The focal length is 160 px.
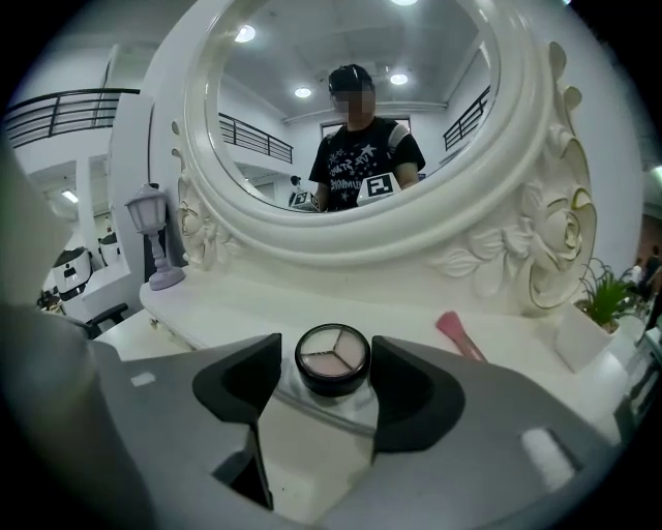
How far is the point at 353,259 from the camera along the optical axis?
0.139 metres

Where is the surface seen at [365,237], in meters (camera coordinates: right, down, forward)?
(0.030, -0.020, 0.126)

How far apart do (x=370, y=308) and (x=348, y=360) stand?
8.1 centimetres

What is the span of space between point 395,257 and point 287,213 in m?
0.115

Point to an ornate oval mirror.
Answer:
(341, 123)

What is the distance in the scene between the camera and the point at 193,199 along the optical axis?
22.1 centimetres

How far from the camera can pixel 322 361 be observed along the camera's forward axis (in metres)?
0.085

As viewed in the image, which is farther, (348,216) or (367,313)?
(367,313)

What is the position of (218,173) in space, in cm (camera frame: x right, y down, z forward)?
(-16.0, -12.7, 18.2)

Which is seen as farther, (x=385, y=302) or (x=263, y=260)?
(x=263, y=260)

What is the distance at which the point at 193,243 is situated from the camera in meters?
0.235

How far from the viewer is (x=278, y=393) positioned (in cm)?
8.2

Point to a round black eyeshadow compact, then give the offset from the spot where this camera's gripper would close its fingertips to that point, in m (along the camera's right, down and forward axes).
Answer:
[333,362], offset (0.010, 0.008, -0.023)

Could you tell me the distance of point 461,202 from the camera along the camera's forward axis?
9.0 centimetres

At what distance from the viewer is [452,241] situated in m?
0.111

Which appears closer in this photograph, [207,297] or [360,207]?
[360,207]

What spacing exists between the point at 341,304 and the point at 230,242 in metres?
0.188

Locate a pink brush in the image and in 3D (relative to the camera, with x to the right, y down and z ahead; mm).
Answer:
(460, 334), at (105, 59, 96)

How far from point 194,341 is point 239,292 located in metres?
0.095

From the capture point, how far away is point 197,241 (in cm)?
23.3
